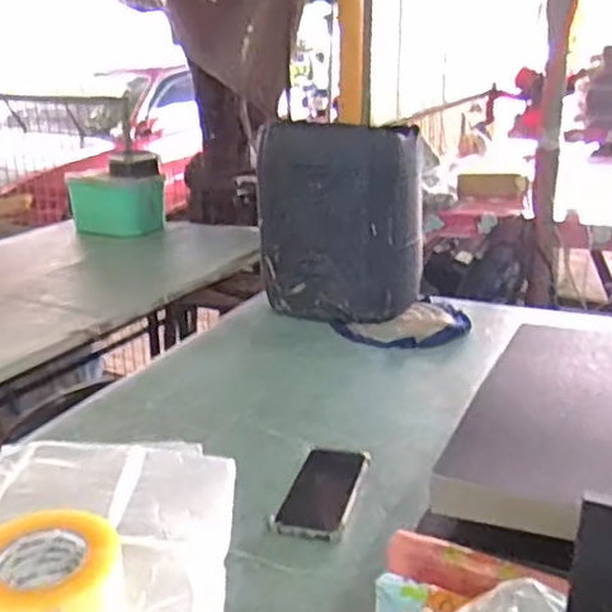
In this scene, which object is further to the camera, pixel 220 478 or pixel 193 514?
pixel 220 478

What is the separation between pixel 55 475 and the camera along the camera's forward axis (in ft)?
2.81

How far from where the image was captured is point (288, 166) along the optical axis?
1.35 meters

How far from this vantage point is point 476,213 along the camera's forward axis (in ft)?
7.73

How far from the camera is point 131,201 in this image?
2650 mm

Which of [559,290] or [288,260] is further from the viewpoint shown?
[559,290]

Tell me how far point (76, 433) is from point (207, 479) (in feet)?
0.84

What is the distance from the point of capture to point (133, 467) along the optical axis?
89.5cm

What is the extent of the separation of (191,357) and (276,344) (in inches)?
5.89

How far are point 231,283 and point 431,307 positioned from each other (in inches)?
36.64

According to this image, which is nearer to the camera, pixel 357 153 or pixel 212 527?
pixel 212 527

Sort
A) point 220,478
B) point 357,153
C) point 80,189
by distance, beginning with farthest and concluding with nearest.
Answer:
point 80,189 → point 357,153 → point 220,478

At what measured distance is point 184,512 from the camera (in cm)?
82.5

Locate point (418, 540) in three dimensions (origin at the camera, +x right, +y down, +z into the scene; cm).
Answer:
(9.3, 19.4, 63.5)

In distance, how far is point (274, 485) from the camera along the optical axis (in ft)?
3.02

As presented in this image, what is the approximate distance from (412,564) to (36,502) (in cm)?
41.5

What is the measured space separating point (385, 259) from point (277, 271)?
21.5 centimetres

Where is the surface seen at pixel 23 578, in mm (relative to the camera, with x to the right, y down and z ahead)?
(-260, 250, 700)

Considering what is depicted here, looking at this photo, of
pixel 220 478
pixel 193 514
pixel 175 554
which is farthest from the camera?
pixel 220 478

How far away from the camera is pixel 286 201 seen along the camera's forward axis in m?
1.39

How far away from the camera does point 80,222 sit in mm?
2740

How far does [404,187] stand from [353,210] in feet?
0.34

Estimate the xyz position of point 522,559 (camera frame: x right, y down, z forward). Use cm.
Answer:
(16.9, 19.8, 60.2)
